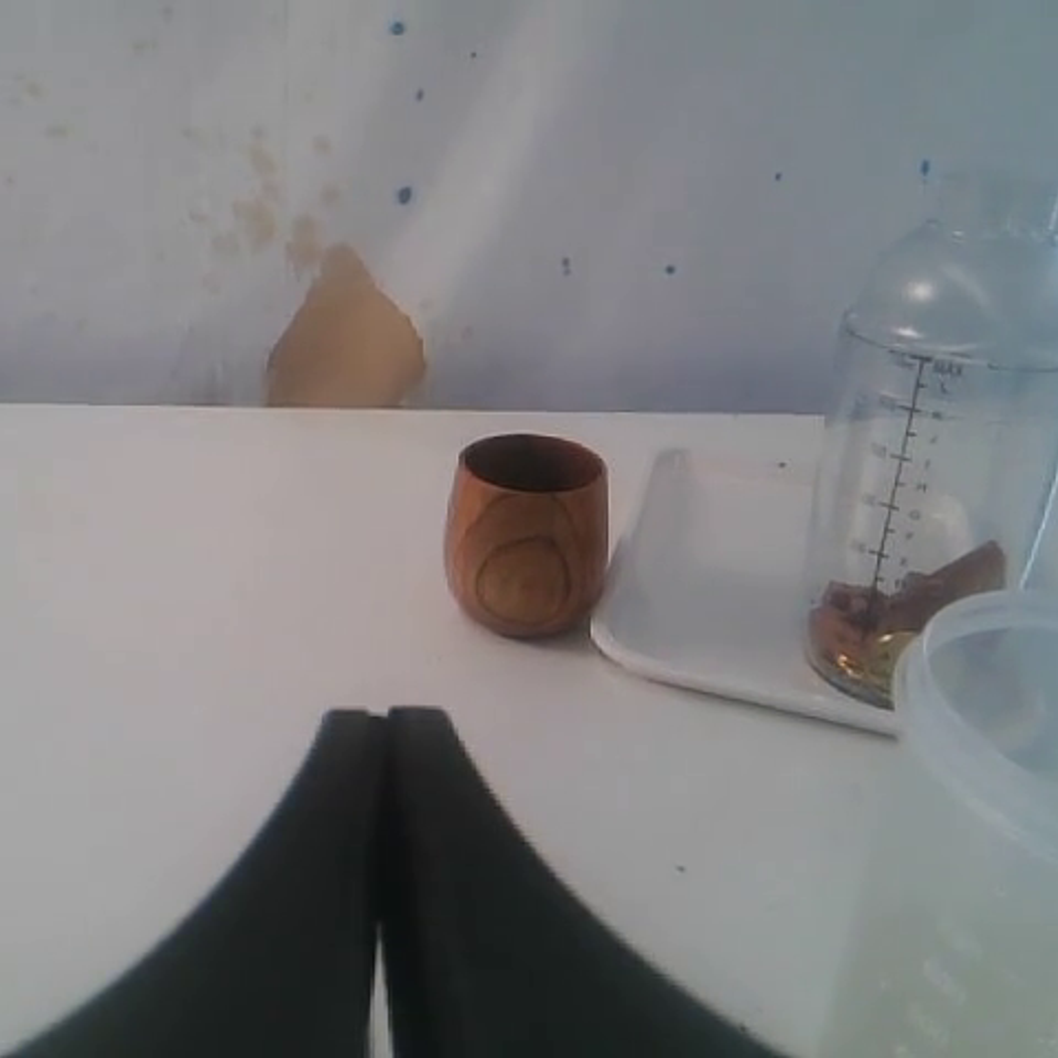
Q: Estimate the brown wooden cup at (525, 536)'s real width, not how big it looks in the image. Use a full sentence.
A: Measured across, the brown wooden cup at (525, 536) comes to 61 millimeters.
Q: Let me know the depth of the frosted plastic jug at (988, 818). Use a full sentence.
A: The distance between the camera and the frosted plastic jug at (988, 818) comes out to 200 millimeters.
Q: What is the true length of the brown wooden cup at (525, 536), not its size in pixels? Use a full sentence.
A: The longest side of the brown wooden cup at (525, 536) is approximately 86 millimeters.
